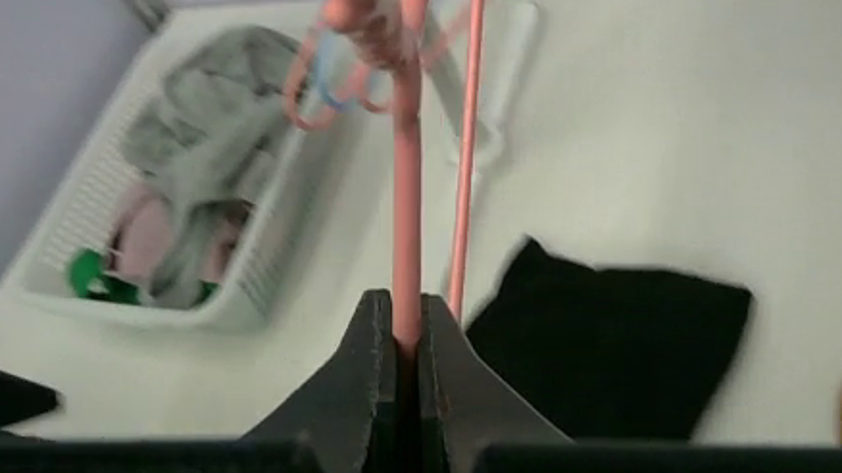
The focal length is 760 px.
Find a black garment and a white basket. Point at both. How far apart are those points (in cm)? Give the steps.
Black garment: at (621, 354), depth ≈ 54.1 cm
White basket: at (77, 220), depth ≈ 75.5 cm
Difference in the image plane ≈ 49.8 cm
Depth difference = 75.5 - 54.1 = 21.4 cm
Distance = sqrt(difference in the image plane^2 + depth difference^2) = sqrt(49.8^2 + 21.4^2) = 54.2 cm
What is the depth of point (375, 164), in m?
0.761
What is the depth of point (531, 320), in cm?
58.6
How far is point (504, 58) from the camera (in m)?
0.754
